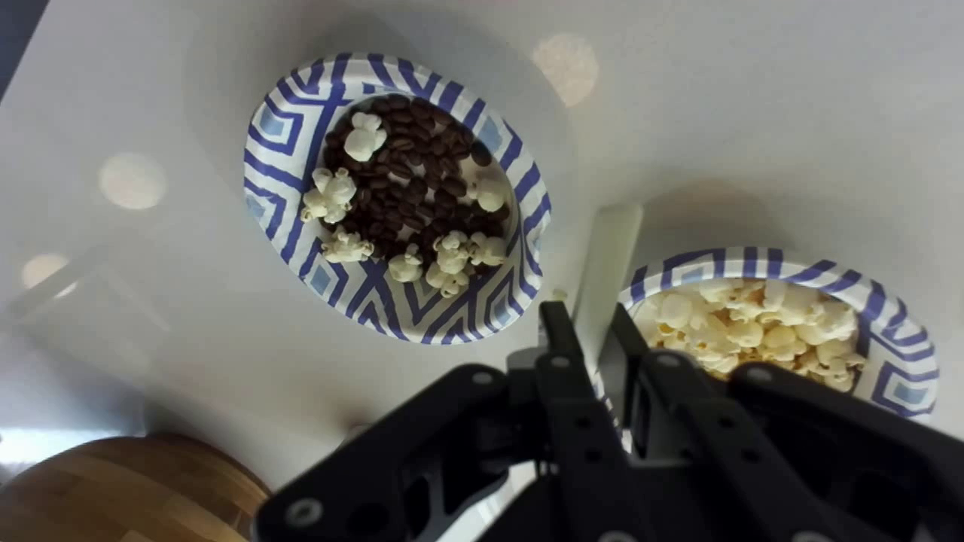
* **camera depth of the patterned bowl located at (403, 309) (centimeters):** 30.6
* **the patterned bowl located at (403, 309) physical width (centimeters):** 14.8
